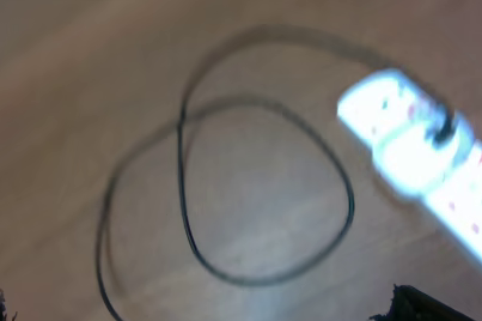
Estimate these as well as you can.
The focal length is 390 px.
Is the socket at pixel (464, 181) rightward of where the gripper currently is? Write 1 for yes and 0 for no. 1
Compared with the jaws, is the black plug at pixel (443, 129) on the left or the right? From the hand's current position, the black plug at pixel (443, 129) is to the right.
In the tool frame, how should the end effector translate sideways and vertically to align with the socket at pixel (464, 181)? In gripper coordinates, pointing the fingers straight at the socket at pixel (464, 181) calls for a shift of 8.2 in right and 2.8 in down.
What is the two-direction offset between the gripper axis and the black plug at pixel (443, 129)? To line the gripper up with the black plug at pixel (443, 129) in its own frame, it should move 7.1 in right and 1.1 in down.
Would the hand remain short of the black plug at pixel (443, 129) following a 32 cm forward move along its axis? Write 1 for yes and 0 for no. 0
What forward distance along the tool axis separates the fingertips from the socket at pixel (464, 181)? Projected onto the approach axis, the distance from the fingertips to the socket at pixel (464, 181) comes to 8.0 in.
